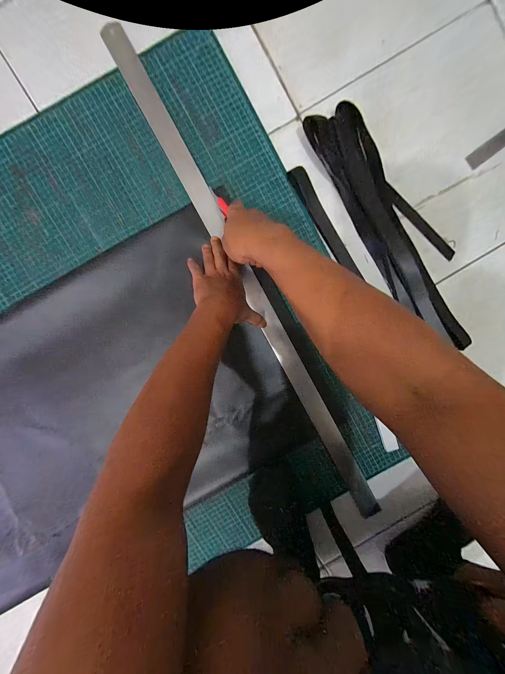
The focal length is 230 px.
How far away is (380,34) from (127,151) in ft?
1.65

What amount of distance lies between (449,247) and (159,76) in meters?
0.61

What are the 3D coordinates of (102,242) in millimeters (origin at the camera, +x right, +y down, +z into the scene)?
(-273, -171, 411)

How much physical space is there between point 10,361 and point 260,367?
0.48 metres

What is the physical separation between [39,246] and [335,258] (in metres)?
0.55

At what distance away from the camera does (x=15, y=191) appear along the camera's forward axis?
0.41 metres

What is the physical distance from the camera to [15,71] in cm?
39.7

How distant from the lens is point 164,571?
0.18 m

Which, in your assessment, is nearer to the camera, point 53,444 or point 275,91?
point 275,91

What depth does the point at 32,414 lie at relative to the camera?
44.6 centimetres

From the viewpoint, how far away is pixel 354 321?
195mm

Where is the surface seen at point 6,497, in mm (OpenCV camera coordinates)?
(-483, 313, 443)

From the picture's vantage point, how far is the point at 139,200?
16.24 inches

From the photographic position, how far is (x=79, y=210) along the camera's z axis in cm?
40.9

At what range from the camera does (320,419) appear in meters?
0.45

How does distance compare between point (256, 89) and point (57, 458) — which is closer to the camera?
point (256, 89)

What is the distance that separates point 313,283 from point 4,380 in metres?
0.59

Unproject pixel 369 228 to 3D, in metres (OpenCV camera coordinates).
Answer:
(0.217, -0.202, 0.419)

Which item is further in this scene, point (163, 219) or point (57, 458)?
point (57, 458)

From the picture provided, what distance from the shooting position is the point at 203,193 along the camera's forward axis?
408 mm

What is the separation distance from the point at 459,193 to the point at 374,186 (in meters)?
0.17
